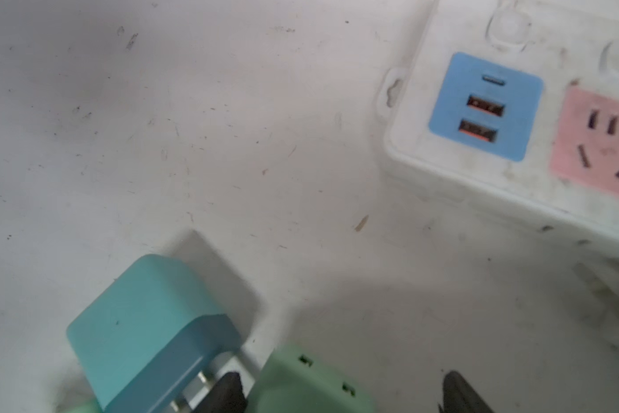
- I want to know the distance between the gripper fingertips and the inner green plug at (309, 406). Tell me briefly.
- Straight-line range from the fingertips to the inner green plug at (309, 406): 0.011 m.
